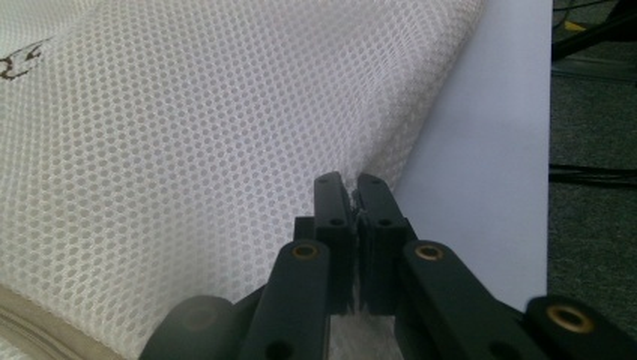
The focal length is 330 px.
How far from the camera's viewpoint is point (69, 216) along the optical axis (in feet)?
0.399

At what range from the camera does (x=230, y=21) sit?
172 millimetres

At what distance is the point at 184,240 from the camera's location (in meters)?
0.117

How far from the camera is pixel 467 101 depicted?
161 millimetres

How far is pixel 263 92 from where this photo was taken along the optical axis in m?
0.155

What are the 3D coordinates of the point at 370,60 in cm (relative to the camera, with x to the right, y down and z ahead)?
(2.4, -5.5, 15.1)

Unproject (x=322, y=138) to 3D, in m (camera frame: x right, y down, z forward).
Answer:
(0.002, -0.017, 0.137)

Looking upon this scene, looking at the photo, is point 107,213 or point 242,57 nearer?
point 107,213

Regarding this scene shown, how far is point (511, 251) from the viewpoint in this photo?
5.00 inches

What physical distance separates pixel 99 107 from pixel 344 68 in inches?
4.55

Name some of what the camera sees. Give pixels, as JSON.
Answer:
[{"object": "mesh bag", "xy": [187, 150]}]

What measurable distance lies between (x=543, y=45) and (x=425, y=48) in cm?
8.0

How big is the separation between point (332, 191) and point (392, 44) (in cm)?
9.5

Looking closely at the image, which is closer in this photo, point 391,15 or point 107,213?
point 107,213

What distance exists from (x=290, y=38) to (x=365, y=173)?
9.6 cm

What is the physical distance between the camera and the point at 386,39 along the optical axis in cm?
15.7

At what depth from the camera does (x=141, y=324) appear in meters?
0.104
